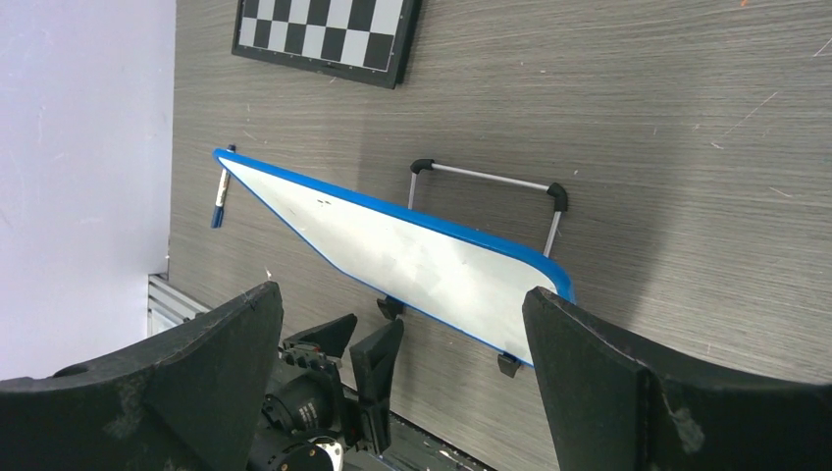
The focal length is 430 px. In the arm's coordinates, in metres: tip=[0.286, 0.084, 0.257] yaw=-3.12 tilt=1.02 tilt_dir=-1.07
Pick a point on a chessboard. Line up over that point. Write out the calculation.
Chessboard: pixel (341, 38)
Where the gripper would land: (494, 274)
Error right in the picture ~ -0.252 m
Error up in the picture ~ 0.236 m
Picture right, in the arm's axes = (cos(yaw), sin(yaw)) = (cos(-3.12), sin(-3.12)) = (-1.000, -0.022)
Picture up, in the arm's axes = (-sin(yaw), cos(yaw)) = (0.022, -1.000)
Move = error right * picture right + error up * picture up = -0.252 * (-1.000, -0.022) + 0.236 * (0.022, -1.000) = (0.257, -0.230) m
Goal = tip + move = (0.286, 0.084) + (0.257, -0.230) = (0.543, -0.146) m
Length of the move = sqrt(0.257**2 + (-0.230)**2) = 0.345 m
Lined up before the move (within 0.02 m)? 0.345 >= 0.02, so no
